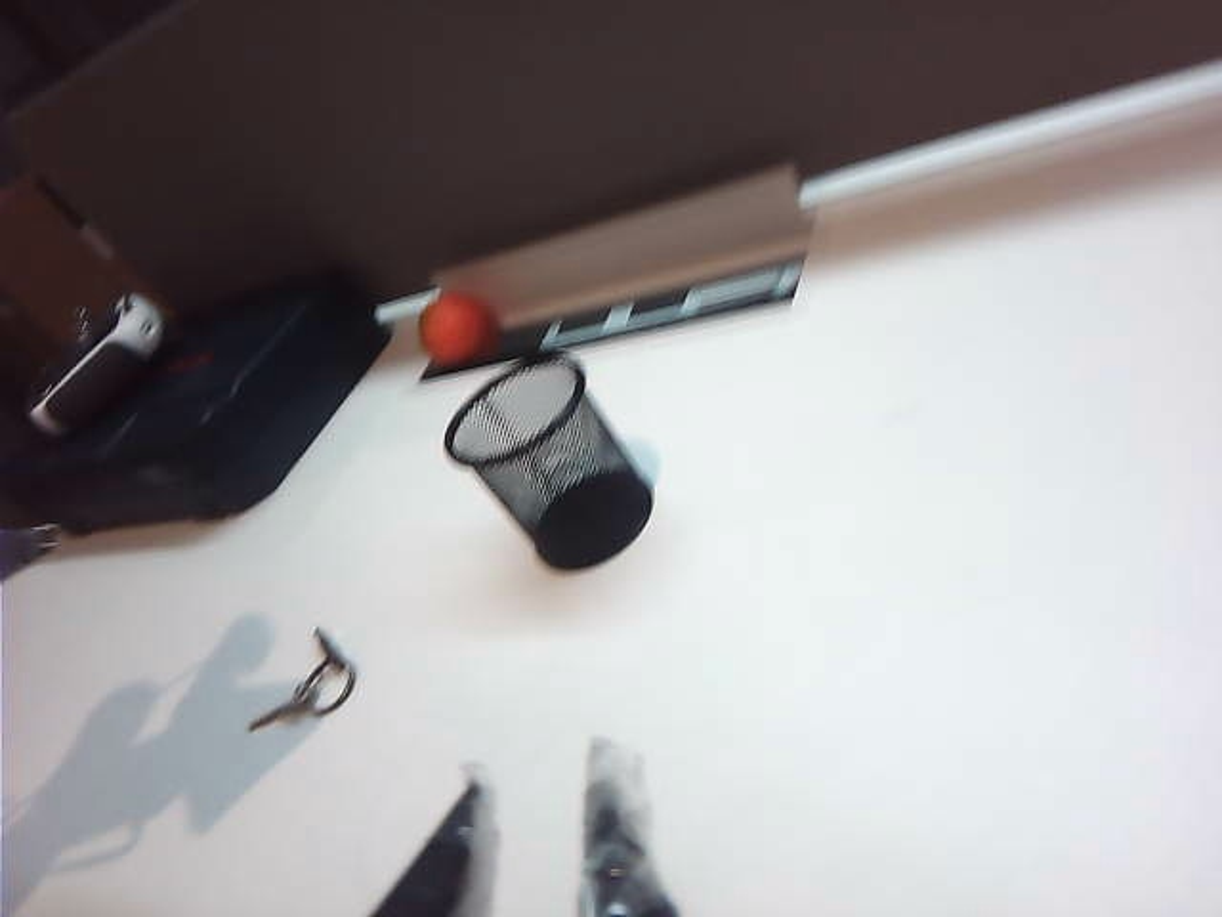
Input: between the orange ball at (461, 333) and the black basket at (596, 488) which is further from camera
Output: The orange ball lies farther out.
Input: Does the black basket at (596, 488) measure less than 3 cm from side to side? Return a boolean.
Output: false
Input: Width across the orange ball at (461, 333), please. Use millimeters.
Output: About 72 mm, judging by the image.
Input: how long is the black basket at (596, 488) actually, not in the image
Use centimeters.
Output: I'd say 13 cm.
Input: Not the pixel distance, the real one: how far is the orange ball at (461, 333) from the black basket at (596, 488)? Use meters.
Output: Straight line: 0.33 m.
